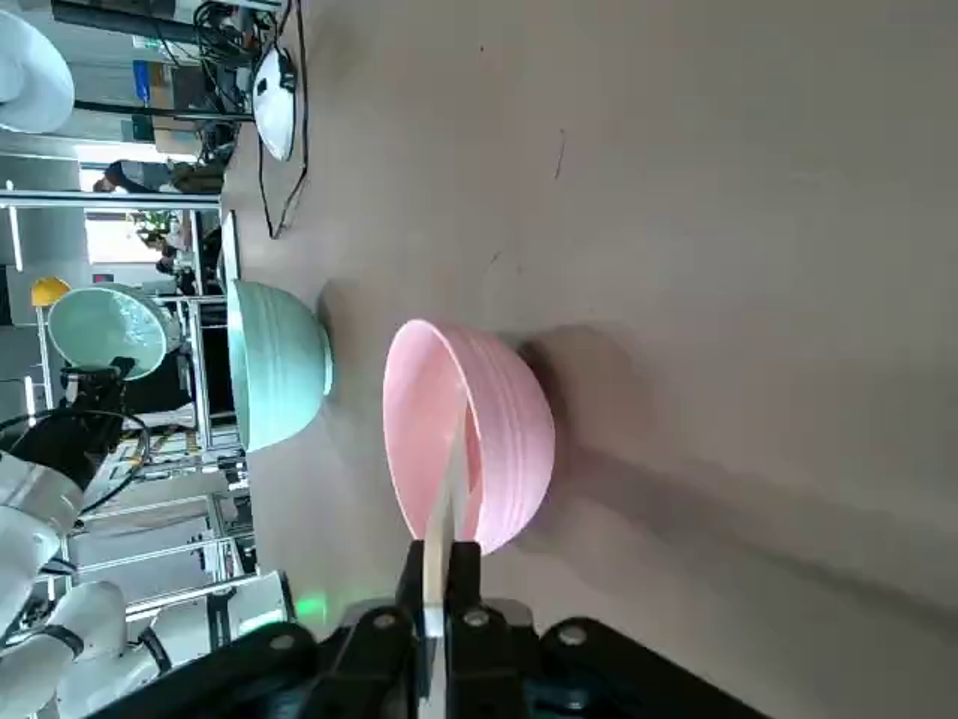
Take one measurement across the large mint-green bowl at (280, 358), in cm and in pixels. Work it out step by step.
Physical size ≈ 16.3 cm
Edges: (276, 290), (285, 438)
Size in pixels = √((285 - 276)² + (438 - 290)²) = 148 px
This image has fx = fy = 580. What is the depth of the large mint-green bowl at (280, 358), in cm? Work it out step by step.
Depth = focal length × physical size / size in pixels = 580 × 16.3 / 148 = 63.9 cm
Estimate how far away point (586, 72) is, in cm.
23.8
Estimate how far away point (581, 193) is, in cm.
24.8
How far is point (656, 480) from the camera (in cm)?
22.3
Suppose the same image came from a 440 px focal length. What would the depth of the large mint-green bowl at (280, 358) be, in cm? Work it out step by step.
Depth = focal length × physical size / size in pixels = 440 × 16.3 / 148 = 48.5 cm
